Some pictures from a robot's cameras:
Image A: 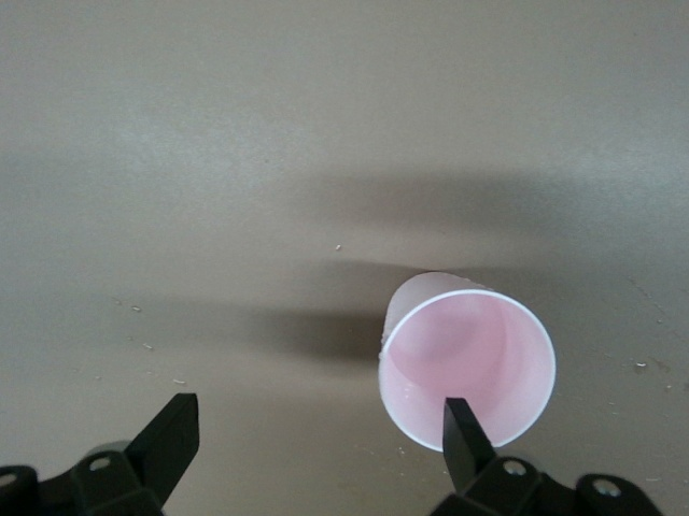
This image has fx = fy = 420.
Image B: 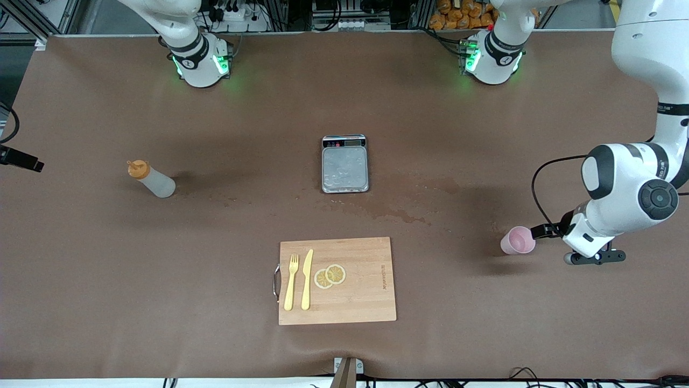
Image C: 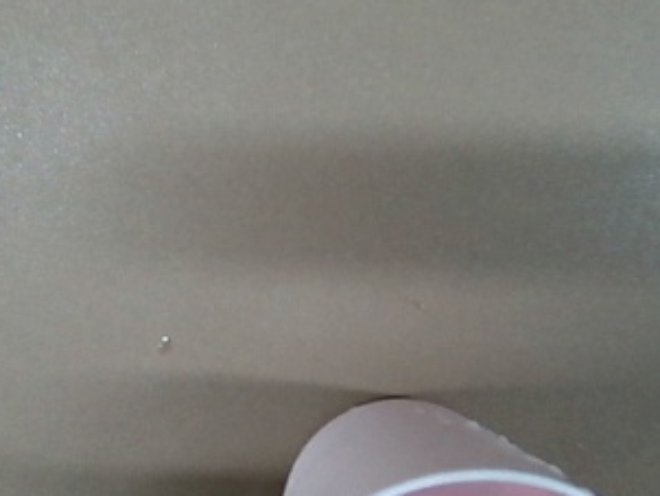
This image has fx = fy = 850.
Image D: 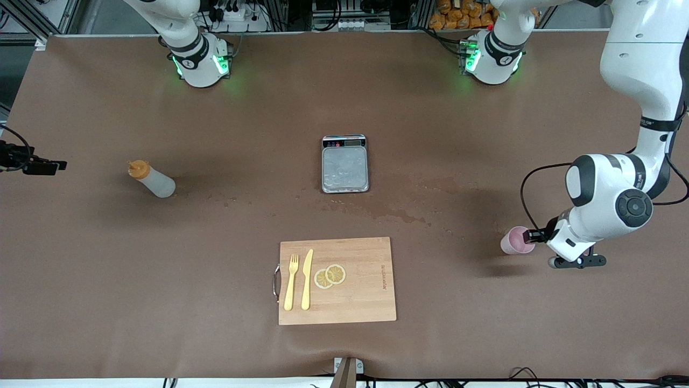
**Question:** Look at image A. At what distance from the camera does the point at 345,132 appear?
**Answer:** 238 mm

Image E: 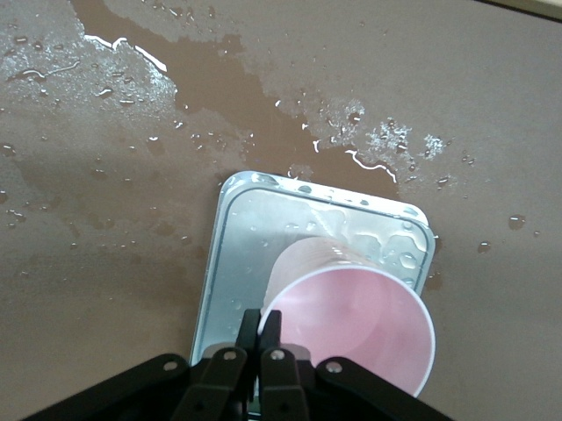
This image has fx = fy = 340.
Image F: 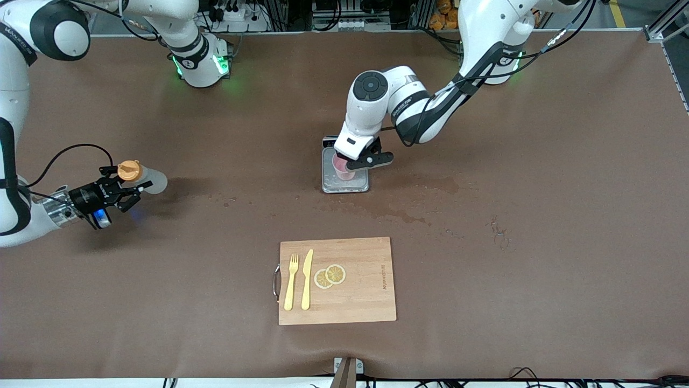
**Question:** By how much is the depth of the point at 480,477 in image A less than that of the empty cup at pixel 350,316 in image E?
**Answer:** 109 mm

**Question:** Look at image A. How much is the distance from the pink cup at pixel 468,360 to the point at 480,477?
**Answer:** 155 mm

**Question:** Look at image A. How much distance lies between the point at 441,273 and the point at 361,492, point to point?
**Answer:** 163 mm

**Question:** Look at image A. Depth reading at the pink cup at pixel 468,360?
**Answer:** 251 mm

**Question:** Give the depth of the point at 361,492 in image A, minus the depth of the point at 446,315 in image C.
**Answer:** 74 mm

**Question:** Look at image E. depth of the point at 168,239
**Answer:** 249 mm

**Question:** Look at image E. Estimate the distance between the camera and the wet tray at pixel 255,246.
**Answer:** 214 mm

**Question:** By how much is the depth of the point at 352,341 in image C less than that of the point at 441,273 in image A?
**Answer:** 42 mm

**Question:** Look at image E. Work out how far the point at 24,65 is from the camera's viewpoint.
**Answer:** 222 mm

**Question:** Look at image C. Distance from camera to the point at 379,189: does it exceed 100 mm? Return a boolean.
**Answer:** true

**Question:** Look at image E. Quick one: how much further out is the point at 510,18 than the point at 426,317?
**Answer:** 90 mm

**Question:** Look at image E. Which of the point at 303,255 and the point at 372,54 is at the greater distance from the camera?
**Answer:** the point at 372,54

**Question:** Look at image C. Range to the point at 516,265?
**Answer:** 213 mm

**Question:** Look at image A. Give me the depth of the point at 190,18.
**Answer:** 227 mm

